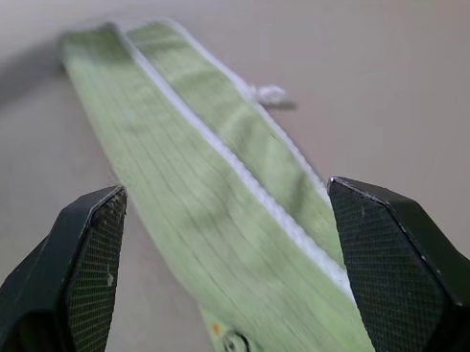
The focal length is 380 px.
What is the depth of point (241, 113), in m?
0.324
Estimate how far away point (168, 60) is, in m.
0.394
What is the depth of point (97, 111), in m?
0.347
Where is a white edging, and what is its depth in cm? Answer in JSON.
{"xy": [327, 266], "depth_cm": 22.1}
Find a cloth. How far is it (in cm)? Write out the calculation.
Position in the image: (233, 206)
Edges: (163, 255), (314, 172)
Size in the image = sqrt((314 - 163)**2 + (255 - 172)**2) = 172 px
Real size ~ 12.3 cm
Distance from the camera = focal length * real size / size in the image = 380 * 12.3 / 172 = 27.2 cm
